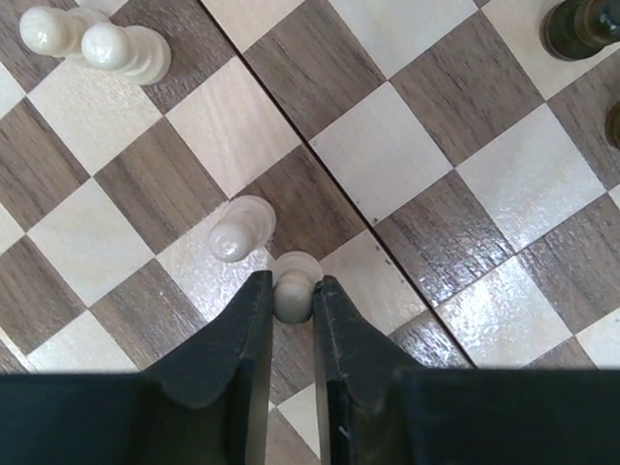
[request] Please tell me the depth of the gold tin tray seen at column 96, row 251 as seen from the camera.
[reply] No gold tin tray in view, so I can't say.
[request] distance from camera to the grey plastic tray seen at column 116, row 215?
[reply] I don't see any grey plastic tray in this image.
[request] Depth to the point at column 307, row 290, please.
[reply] Approx. 13.7 centimeters
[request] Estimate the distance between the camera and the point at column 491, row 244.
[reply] Approx. 15.4 centimeters
